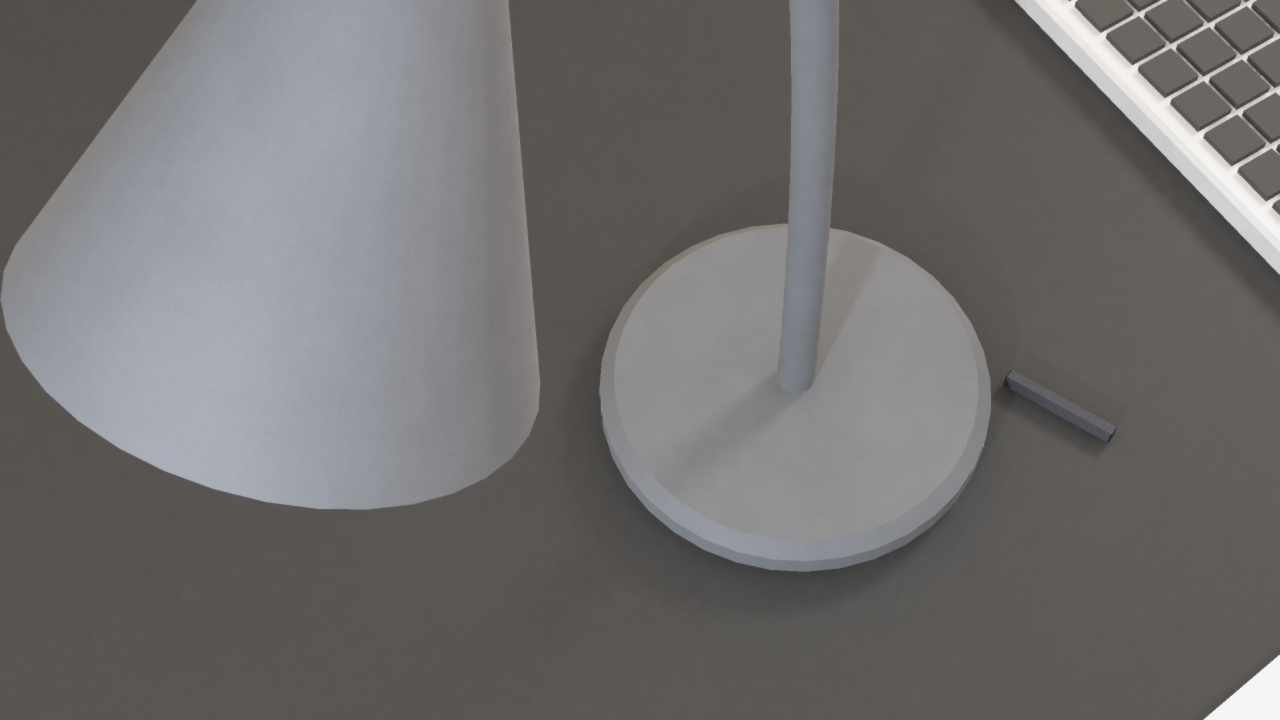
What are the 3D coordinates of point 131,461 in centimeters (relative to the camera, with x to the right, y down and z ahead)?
(-17.7, 3.5, 74.6)

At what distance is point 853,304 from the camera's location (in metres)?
0.76

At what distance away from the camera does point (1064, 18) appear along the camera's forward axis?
0.83 metres

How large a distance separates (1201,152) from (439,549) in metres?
0.32

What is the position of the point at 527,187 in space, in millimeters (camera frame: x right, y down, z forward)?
(-42, -65, 806)

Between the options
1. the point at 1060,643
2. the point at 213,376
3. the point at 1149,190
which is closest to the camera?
the point at 213,376

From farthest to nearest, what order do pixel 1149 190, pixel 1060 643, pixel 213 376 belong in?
pixel 1149 190 → pixel 1060 643 → pixel 213 376

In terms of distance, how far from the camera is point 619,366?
2.442 feet

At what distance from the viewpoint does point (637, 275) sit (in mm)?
786

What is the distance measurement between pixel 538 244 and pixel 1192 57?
0.26 m

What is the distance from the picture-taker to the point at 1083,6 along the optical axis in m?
0.83

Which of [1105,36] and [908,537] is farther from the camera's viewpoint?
[1105,36]

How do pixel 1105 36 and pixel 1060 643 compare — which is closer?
pixel 1060 643

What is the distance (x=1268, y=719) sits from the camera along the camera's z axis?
2.257 feet

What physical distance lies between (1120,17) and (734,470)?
251 millimetres

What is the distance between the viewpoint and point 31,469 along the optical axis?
2.444 ft

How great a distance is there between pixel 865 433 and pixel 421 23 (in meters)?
0.39

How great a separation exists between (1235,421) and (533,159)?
275 mm

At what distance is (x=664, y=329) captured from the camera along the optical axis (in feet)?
2.47

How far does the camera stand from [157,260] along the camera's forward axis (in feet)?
1.23

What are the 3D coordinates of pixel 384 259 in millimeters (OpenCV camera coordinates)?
(-45, -18, 373)

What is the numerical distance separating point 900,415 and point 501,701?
0.547ft

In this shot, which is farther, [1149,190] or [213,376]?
[1149,190]
